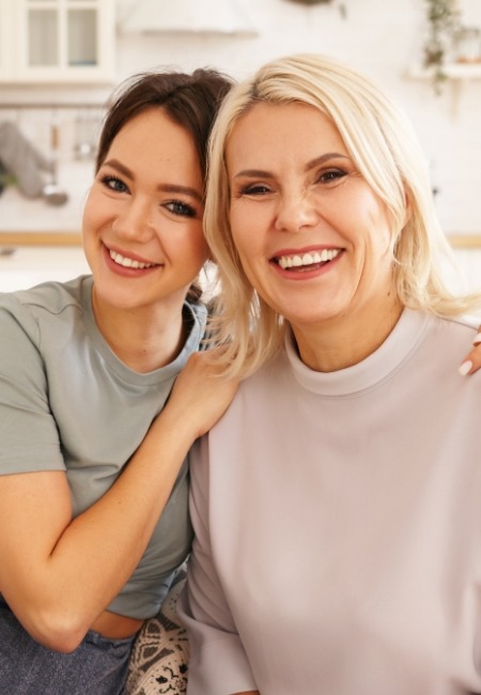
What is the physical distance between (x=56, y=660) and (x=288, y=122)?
2.98 feet

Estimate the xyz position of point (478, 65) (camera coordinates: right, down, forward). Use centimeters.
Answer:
(118, -140, 438)

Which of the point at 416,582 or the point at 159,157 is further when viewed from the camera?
the point at 159,157

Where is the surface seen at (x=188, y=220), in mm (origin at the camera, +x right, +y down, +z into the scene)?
(-87, -212, 1478)

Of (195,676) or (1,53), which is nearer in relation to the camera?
(195,676)

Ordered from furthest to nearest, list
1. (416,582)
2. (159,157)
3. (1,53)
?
(1,53), (159,157), (416,582)

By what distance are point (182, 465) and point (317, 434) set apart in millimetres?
264

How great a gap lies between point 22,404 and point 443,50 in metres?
3.72

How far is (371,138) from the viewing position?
127 cm

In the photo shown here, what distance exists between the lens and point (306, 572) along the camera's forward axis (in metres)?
1.30

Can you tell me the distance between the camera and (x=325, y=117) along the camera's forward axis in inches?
49.9

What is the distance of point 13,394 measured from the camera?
1332mm

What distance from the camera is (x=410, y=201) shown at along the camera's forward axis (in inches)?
53.4

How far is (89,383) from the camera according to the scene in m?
1.43

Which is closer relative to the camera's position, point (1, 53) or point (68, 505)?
point (68, 505)

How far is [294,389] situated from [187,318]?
1.18 ft

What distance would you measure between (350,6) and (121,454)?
3.74 m

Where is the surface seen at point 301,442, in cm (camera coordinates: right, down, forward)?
(10, 15, 139)

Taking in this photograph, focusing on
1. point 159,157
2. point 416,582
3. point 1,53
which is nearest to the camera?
point 416,582

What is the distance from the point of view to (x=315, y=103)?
4.16ft

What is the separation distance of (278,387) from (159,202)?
1.20ft

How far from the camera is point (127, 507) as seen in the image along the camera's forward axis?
136 cm

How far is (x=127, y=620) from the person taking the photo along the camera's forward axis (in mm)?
1521
